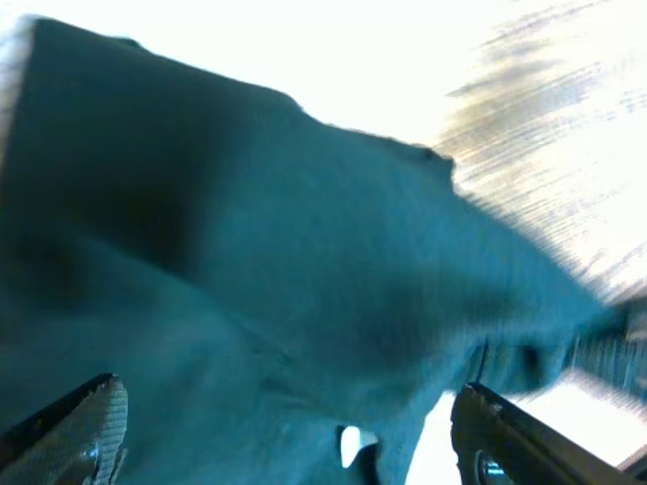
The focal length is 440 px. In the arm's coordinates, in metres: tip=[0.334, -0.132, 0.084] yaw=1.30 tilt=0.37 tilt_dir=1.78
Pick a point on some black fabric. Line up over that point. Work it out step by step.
Black fabric: at (247, 260)
Going straight down, the gripper lands at: (218, 266)
Gap right in the image ≈ 0.012 m
Gap up in the image ≈ 0.001 m
Image right, in the arm's axes = (cos(yaw), sin(yaw)) = (cos(1.30), sin(1.30)) = (0.267, 0.964)
Image up, in the arm's axes = (-sin(yaw), cos(yaw)) = (-0.964, 0.267)
Move = gap right × image right + gap up × image up = 0.012 × (0.267, 0.964) + 0.001 × (-0.964, 0.267) = (0.002, 0.012) m
New position = tip + move = (0.334, -0.132) + (0.002, 0.012) = (0.336, -0.120) m
Distance to move = √(0.002² + 0.012²) = 0.012 m
Lined up already (within 0.02 m)? 0.012 < 0.02, so yes
